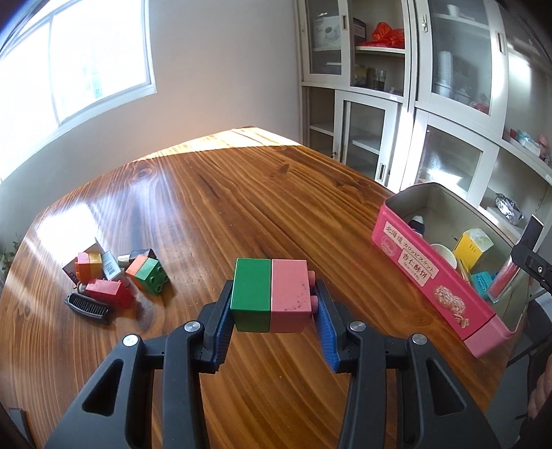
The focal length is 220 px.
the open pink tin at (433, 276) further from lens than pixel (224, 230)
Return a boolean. False
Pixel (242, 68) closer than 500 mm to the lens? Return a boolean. False
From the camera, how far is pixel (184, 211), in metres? About 0.351 m
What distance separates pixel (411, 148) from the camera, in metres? About 0.848 m
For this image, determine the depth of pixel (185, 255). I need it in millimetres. About 272 mm
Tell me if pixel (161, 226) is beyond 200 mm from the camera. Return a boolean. True
